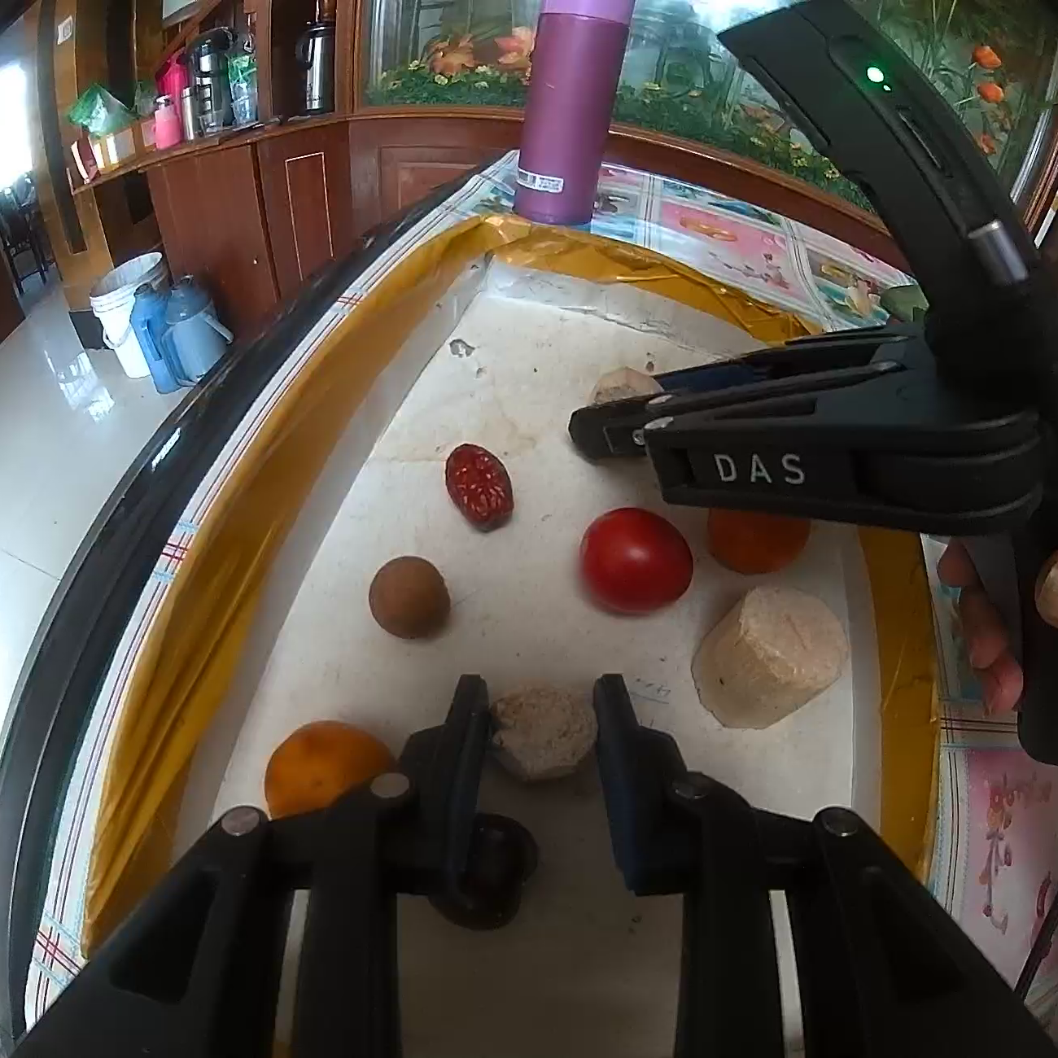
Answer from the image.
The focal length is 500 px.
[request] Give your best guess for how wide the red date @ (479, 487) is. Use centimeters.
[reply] 1.9 cm.
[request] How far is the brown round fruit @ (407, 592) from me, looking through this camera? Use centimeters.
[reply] 12.0 cm.
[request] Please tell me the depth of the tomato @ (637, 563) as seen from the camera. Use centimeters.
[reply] 13.0 cm.
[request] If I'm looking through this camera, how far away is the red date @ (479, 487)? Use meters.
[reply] 0.147 m.
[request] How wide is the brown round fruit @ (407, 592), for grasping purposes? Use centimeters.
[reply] 2.0 cm.
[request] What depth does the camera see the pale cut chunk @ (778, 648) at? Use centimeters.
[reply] 11.5 cm.
